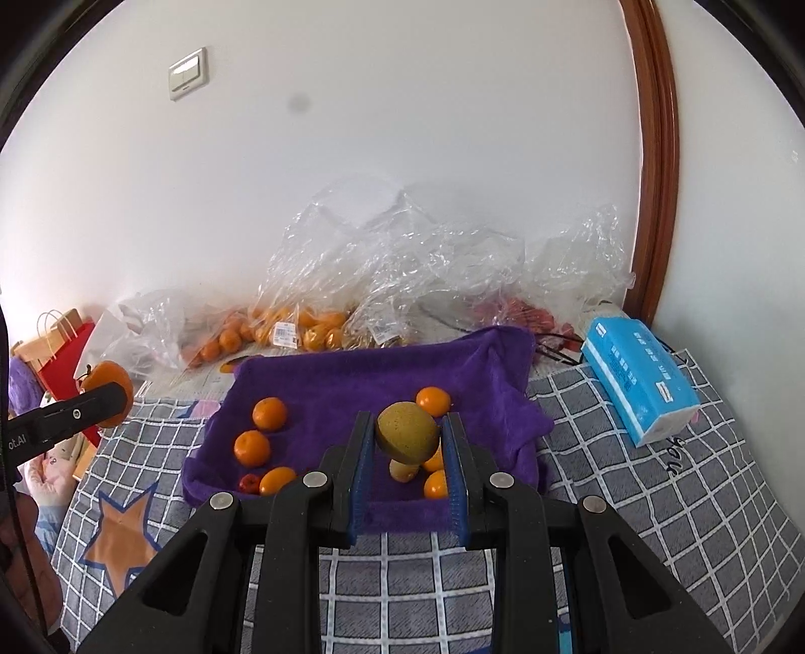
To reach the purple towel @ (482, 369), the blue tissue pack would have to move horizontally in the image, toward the left.
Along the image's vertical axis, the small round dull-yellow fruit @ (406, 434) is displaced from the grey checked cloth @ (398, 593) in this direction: up.
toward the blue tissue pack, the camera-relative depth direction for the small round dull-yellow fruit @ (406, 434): farther
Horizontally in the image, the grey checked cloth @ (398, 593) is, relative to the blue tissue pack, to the left.
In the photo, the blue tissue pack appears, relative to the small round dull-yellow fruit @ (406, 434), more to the right.
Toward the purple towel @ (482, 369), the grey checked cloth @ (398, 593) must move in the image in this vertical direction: up.
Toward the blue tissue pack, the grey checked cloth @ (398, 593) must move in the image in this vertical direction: up.
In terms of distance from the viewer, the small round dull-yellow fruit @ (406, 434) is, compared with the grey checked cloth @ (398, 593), closer.
